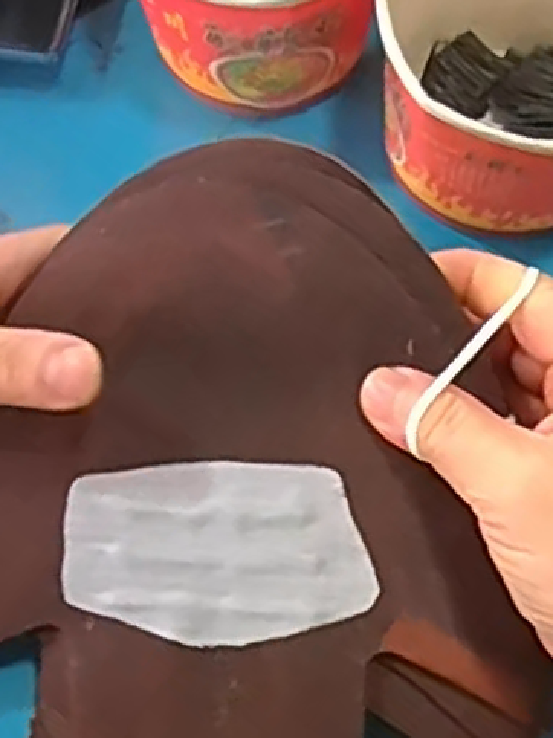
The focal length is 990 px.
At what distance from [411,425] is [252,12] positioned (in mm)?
181

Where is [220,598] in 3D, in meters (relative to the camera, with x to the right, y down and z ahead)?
(-0.017, 0.069, 0.306)

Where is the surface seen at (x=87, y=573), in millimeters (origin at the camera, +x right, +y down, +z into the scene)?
(-59, 63, 312)

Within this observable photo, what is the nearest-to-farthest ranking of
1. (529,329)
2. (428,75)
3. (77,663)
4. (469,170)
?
(529,329), (77,663), (469,170), (428,75)

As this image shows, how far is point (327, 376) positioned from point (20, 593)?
11.9 centimetres

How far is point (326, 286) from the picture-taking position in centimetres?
29.3

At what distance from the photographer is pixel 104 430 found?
309mm

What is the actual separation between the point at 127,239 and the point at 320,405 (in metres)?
0.077

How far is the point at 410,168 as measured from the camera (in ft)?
1.311

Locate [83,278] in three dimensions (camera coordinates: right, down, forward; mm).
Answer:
(-59, -28, 303)

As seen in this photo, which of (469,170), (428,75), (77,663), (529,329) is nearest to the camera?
(529,329)

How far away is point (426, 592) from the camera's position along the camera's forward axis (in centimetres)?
30.3

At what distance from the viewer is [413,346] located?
0.967ft

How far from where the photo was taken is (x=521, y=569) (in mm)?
264

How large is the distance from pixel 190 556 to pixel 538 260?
0.196 meters

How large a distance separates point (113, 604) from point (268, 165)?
0.470ft

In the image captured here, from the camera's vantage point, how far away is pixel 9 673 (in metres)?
0.347

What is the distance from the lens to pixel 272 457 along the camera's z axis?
1.003ft

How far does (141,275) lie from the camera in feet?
0.975

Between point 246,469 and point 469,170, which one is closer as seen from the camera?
point 246,469

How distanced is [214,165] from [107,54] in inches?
7.43

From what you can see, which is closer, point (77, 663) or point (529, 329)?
point (529, 329)
